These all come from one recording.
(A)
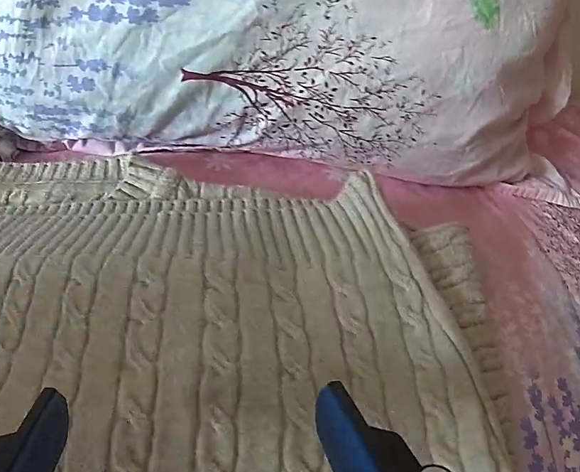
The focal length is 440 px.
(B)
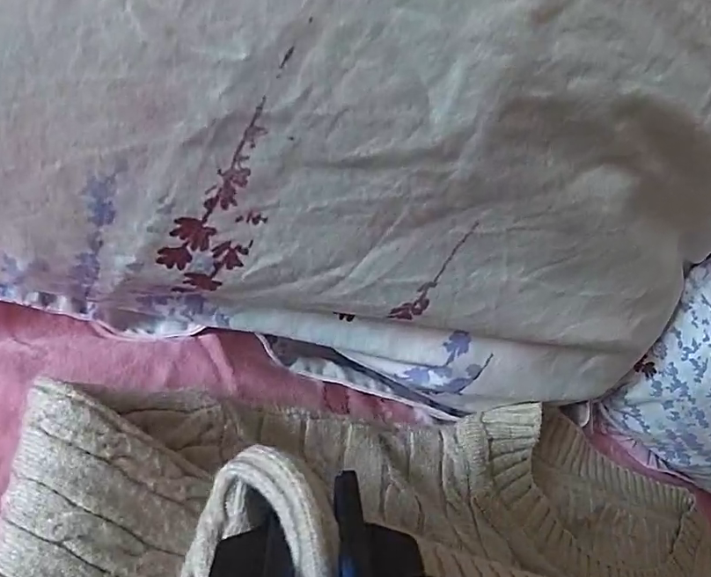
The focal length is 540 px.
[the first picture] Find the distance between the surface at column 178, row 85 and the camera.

It's about 22.6 centimetres away.

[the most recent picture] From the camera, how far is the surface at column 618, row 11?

It's about 9.5 centimetres away.

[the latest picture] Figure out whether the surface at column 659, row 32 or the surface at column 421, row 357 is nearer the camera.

Should be the surface at column 659, row 32.

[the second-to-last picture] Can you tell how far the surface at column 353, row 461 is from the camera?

8.4 centimetres or so.

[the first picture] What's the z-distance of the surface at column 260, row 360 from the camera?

I'd estimate 15.6 centimetres.

